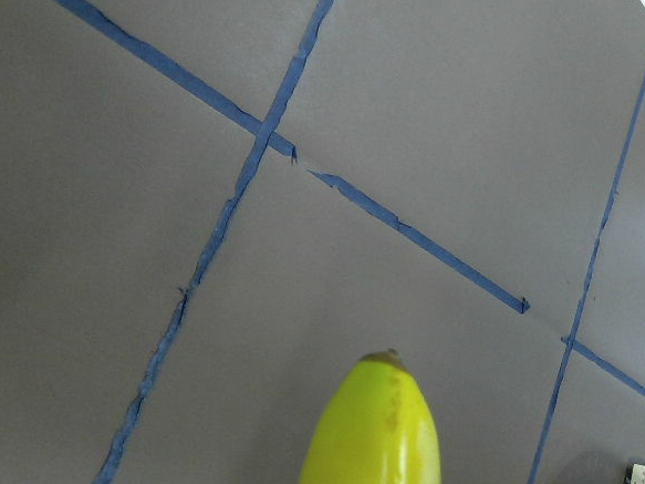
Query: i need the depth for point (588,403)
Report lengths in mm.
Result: 554 mm.
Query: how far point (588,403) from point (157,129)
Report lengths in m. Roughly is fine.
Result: Roughly 0.52 m in a straight line.
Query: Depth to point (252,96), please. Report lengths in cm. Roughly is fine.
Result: Roughly 32 cm from the viewpoint.
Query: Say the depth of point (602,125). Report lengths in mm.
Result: The camera is 551 mm from point (602,125).
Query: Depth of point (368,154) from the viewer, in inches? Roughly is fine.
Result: The depth is 15 in.
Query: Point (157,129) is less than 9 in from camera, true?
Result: no
